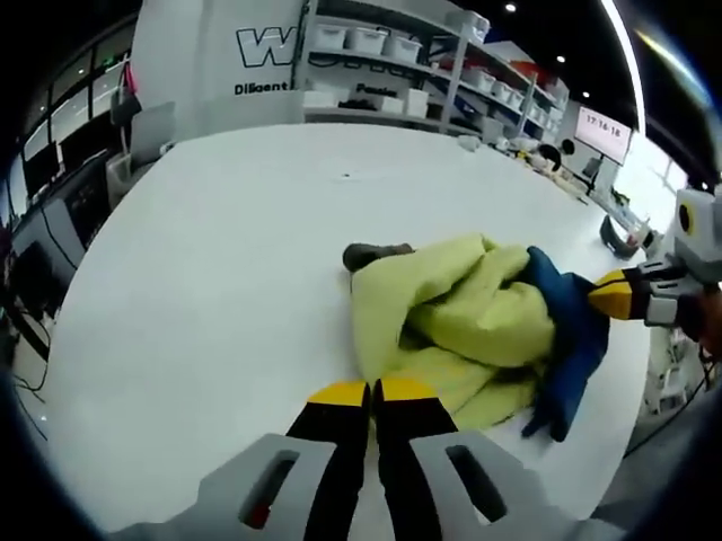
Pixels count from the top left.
The camera's distance to the spot at (218, 298) comes out to 7.1 inches.
The depth of the spot at (308, 384) is 5.7 inches.
From the wide white worktop located at (226, 259) to the garment located at (474, 321) it is 9.0 inches.
Looking at the garment located at (474, 321) and the spot at (209, 239), the one further back is the spot at (209, 239).
In camera coordinates, the wide white worktop located at (226, 259) has a depth of 8.5 inches.
The spot at (429, 201) is at a depth of 14.6 inches.
As far as I can tell, the spot at (331, 330) is 7.0 inches from the camera.
The depth at the spot at (434, 247) is 6.5 inches.
